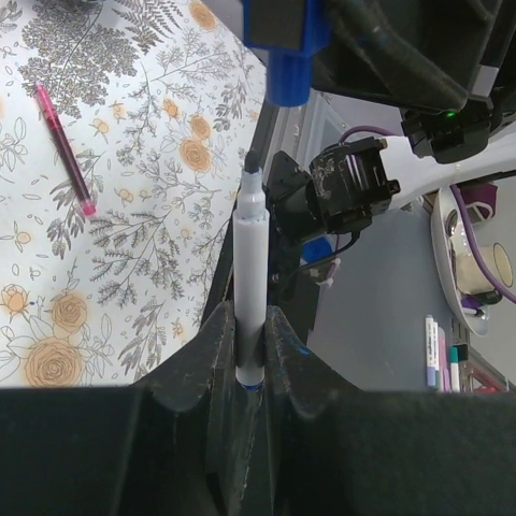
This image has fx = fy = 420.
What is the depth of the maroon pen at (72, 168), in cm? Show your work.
Actual size ~ 12.3 cm
Opposite edges: (36, 82), (92, 216)
Size in the image = sqrt((92 - 36)**2 + (216 - 82)**2) = 145 px
Distance from the camera = focal length * actual size / size in the image = 420 * 12.3 / 145 = 35.6 cm
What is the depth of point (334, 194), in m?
0.426
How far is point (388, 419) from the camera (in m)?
0.032
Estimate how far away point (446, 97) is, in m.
0.111
